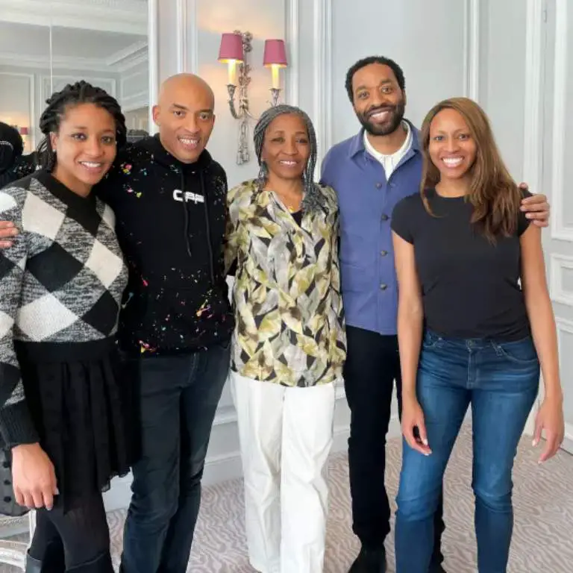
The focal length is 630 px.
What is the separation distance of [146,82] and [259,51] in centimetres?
56

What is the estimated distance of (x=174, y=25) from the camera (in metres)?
2.51

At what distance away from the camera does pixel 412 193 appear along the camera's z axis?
1787 millimetres

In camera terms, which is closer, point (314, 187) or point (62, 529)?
point (62, 529)

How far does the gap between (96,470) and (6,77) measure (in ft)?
4.93

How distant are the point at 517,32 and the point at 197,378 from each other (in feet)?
8.32

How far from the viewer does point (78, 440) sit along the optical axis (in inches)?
50.4

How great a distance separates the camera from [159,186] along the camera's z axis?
149cm

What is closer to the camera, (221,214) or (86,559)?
(86,559)

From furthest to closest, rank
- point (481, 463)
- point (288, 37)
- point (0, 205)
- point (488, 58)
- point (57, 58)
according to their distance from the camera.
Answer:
point (488, 58) > point (288, 37) > point (57, 58) > point (481, 463) > point (0, 205)

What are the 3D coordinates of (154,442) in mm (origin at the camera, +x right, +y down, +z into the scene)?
(-313, 372, 1496)

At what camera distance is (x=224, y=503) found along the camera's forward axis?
8.41ft

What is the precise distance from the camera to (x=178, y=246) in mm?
1493

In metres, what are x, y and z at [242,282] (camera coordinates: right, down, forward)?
(-0.12, -0.01, 1.69)

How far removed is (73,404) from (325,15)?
7.25 ft

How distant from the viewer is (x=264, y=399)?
1.70 metres

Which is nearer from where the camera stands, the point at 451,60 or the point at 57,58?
the point at 57,58

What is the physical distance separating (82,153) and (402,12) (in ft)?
7.33

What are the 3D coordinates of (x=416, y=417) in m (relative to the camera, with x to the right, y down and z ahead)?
(0.32, 0.32, 1.53)

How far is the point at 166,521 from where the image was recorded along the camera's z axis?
1563 millimetres

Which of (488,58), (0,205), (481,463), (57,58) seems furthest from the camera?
(488,58)

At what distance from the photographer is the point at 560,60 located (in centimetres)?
290

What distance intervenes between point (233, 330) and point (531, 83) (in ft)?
7.21
